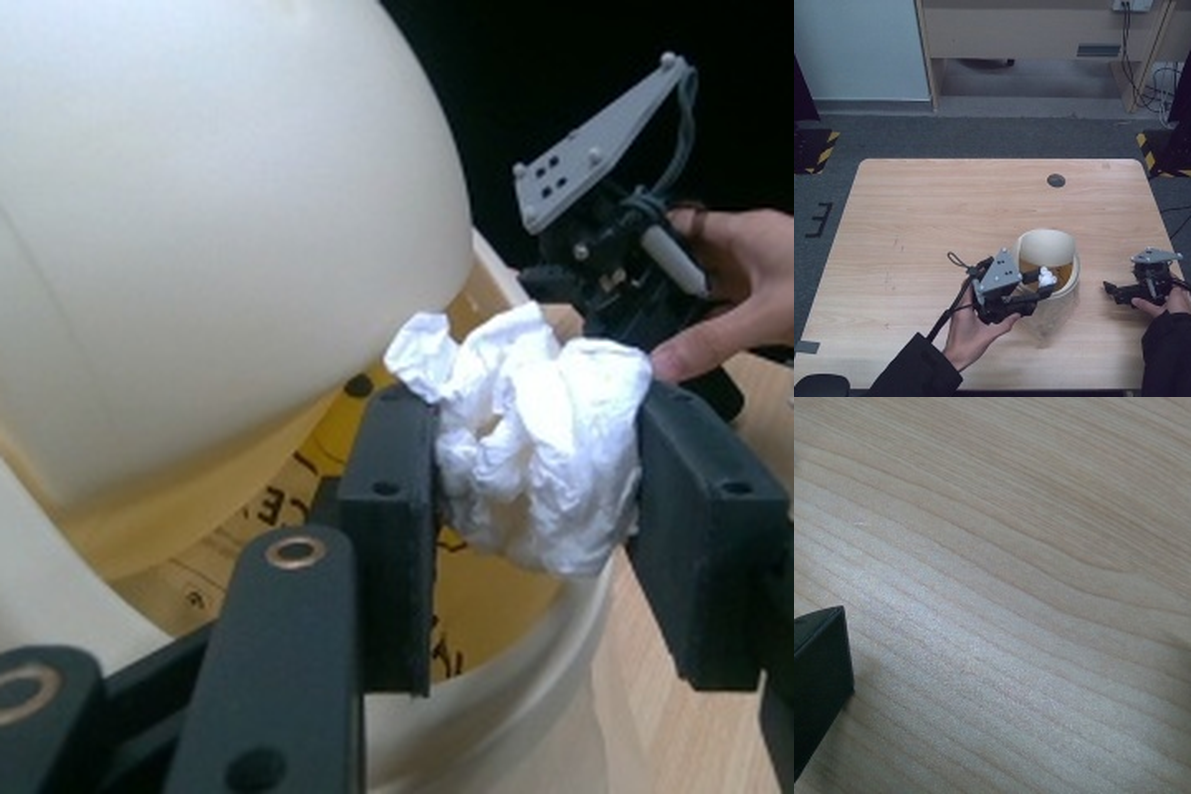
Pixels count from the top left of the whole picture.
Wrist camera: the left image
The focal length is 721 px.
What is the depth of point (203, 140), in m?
0.086
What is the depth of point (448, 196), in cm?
12.3
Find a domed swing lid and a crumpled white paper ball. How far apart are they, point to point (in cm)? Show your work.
Domed swing lid: pixel (167, 232), depth: about 8.4 cm
Crumpled white paper ball: pixel (534, 432), depth: about 9.1 cm
Offset in the image plane: about 5.0 cm
Depth offset = 9.1 - 8.4 = 0.7 cm
Distance = sqrt(offset in the image plane^2 + depth offset^2) = sqrt(5.0^2 + 0.7^2) = 5.0 cm
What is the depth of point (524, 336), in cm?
10.7
